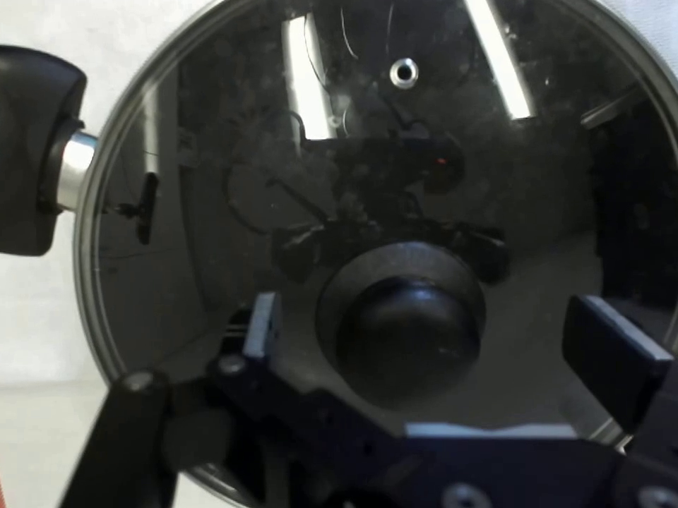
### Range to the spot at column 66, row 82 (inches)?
8 in

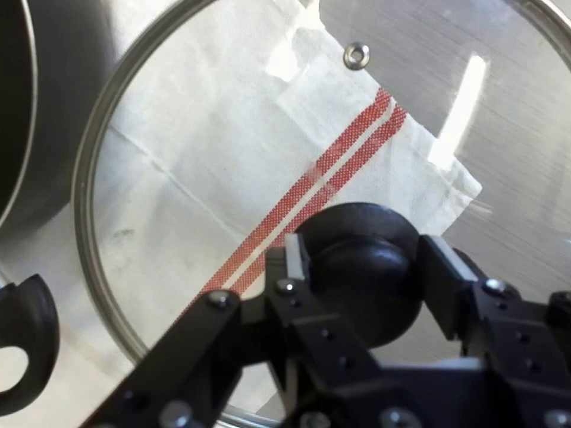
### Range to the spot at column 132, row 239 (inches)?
12 in

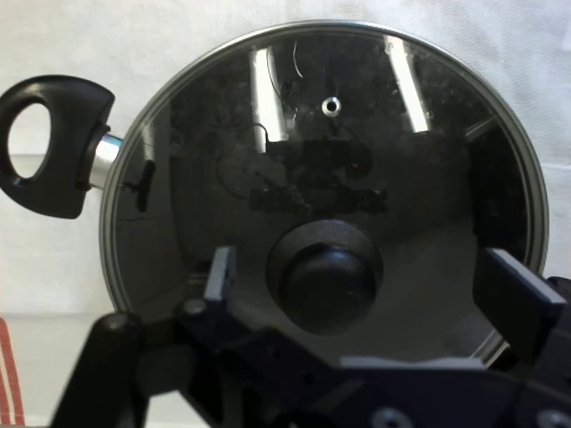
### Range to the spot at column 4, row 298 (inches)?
16 in

